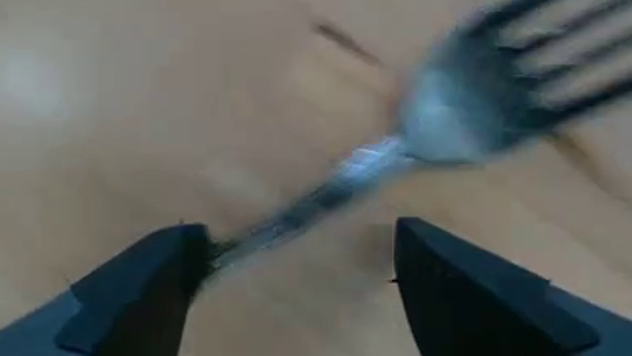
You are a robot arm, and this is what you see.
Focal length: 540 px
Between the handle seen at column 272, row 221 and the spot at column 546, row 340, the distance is 6 cm.
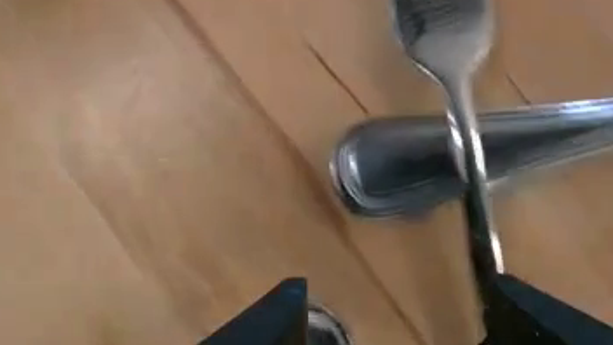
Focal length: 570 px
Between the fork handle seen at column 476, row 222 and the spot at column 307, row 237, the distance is 4 cm.
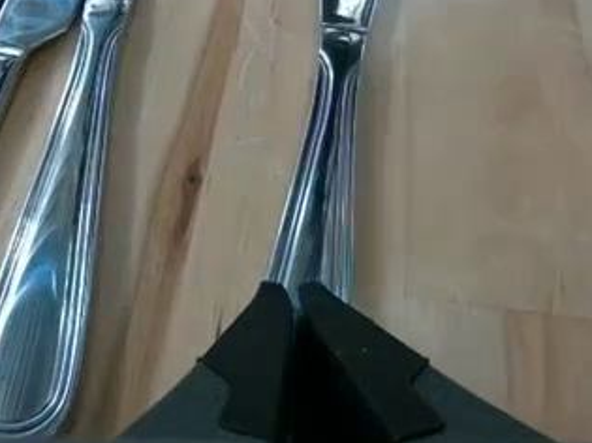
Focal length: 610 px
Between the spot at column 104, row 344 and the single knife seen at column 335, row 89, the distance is 9 cm.
